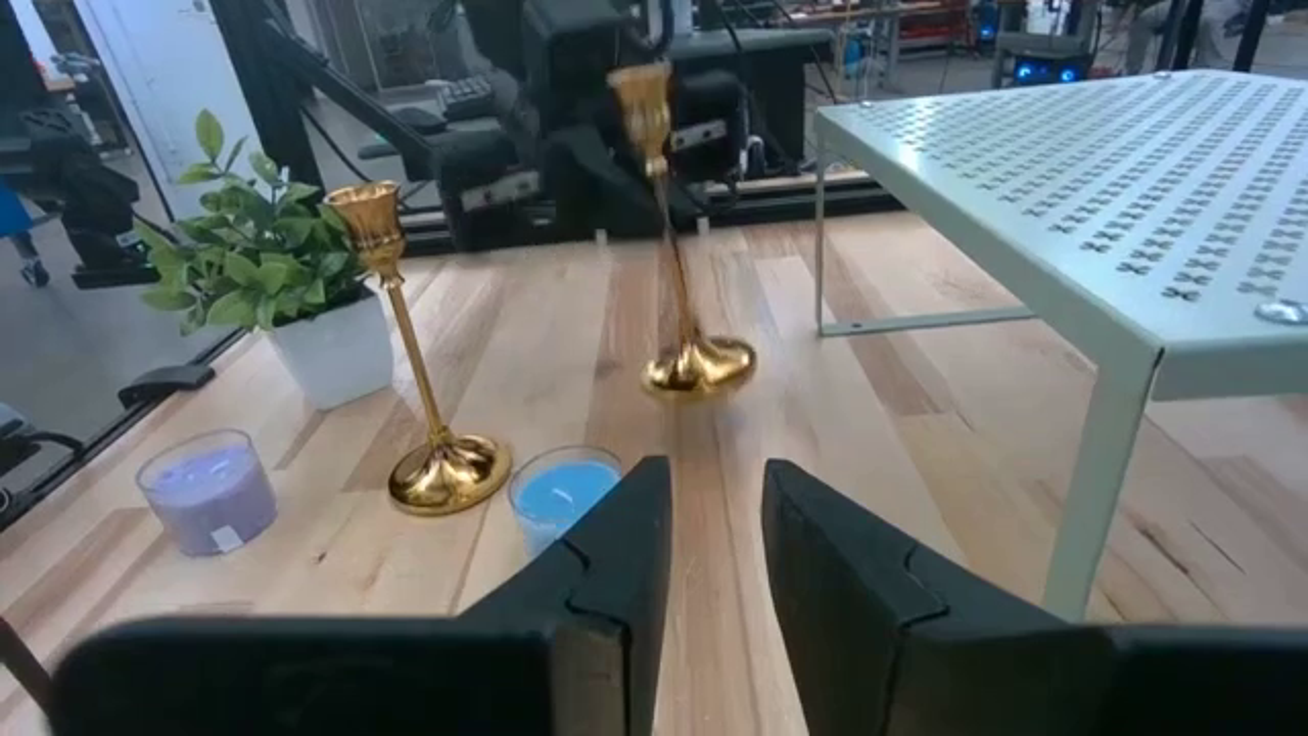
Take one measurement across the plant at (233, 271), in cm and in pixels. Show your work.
True size ≈ 10.2 cm
Edges: (190, 332), (297, 182)
Size in the image = √((297 - 190)² + (332 - 182)²) = 184 px
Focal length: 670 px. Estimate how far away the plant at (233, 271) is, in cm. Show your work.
Distance = focal length · true size / size in the image = 670 · 10.2 / 184 = 37.1 cm
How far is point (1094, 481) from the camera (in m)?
0.150
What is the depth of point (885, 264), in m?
0.583
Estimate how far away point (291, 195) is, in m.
0.383
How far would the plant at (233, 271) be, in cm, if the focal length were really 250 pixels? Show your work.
Distance = focal length · true size / size in the image = 250 · 10.2 / 184 = 13.9 cm
